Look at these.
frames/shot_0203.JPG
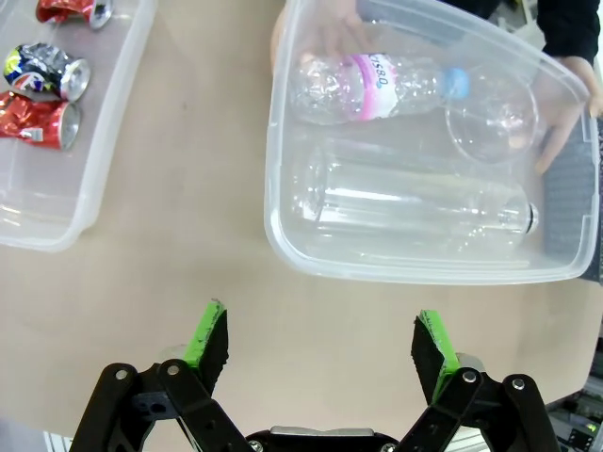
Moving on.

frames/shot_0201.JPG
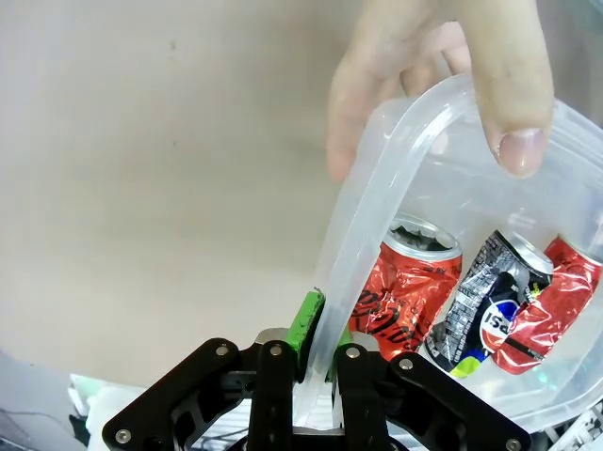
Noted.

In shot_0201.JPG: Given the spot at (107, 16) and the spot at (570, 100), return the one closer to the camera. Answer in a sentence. Comparing how far the spot at (107, 16) and the spot at (570, 100) are from the camera, the nearer is the spot at (107, 16).
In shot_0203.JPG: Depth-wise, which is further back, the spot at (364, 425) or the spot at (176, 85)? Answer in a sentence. Between the spot at (364, 425) and the spot at (176, 85), the greater distance from the camera belongs to the spot at (364, 425).
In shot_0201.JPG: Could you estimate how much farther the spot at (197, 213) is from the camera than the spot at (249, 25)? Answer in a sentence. Along the optical axis, the spot at (197, 213) is offset behind the spot at (249, 25) by 0.065 meters.
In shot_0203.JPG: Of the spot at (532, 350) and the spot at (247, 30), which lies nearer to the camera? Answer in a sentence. Of the two, the spot at (532, 350) and the spot at (247, 30), the one nearest the camera is the spot at (247, 30).
